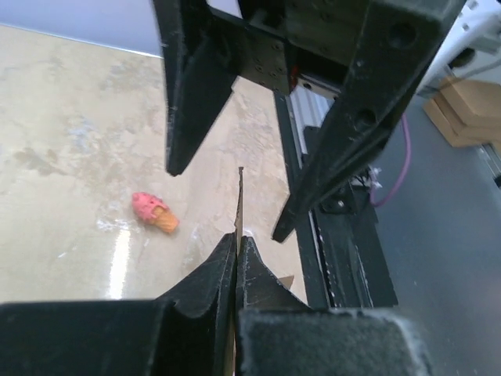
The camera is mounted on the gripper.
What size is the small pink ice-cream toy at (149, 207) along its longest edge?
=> about 68 millimeters
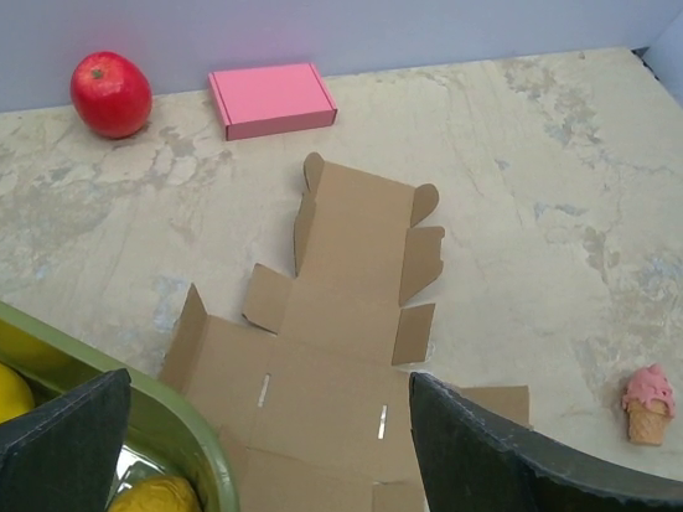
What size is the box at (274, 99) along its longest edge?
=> about 131 millimeters
